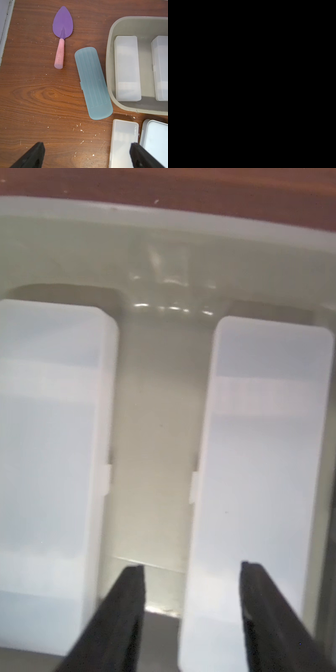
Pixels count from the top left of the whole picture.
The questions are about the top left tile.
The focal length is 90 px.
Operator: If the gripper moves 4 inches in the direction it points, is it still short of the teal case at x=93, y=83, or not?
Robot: yes
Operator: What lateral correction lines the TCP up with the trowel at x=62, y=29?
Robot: left: 3.5 inches
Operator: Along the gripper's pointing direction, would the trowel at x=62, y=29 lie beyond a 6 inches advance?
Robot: yes
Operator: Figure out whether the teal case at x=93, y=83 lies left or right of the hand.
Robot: right
